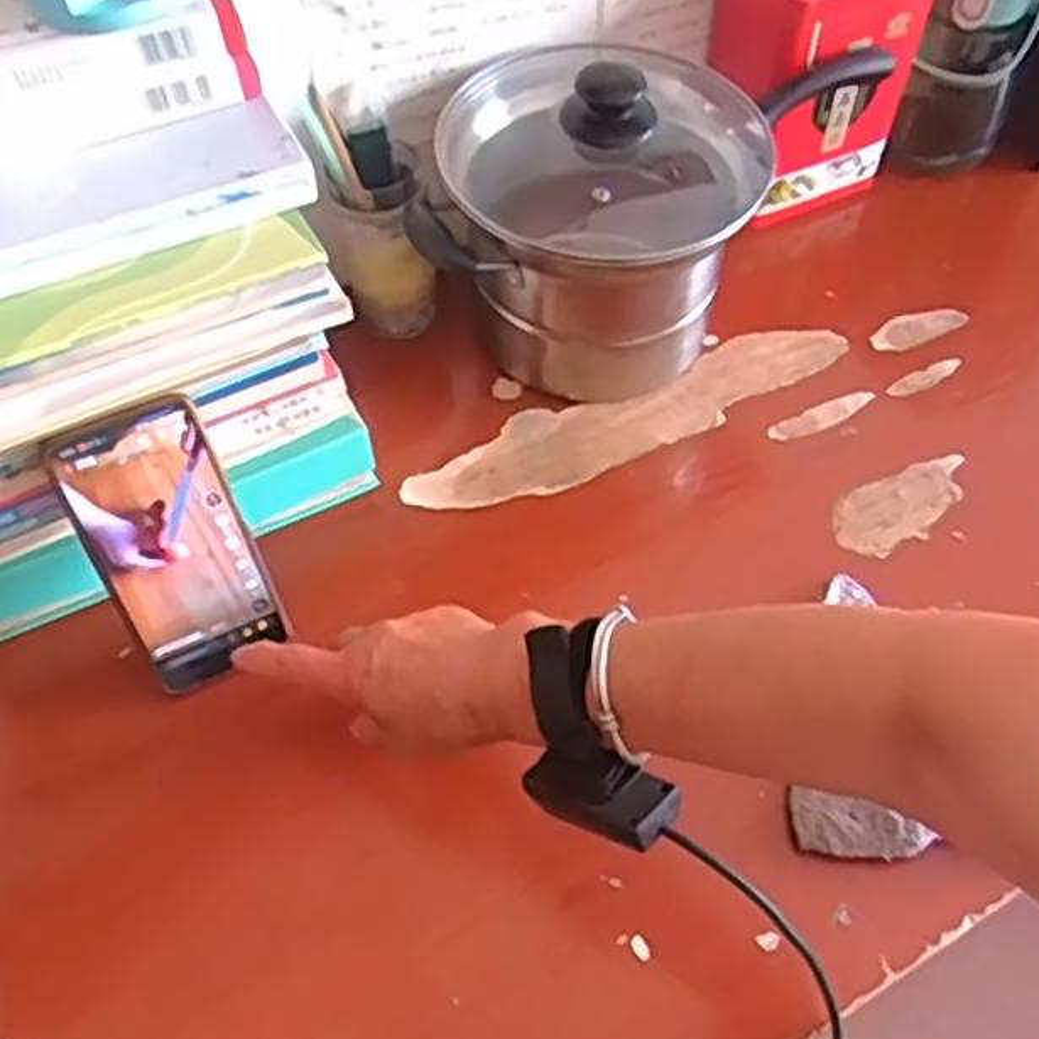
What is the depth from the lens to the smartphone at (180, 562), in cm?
55.4
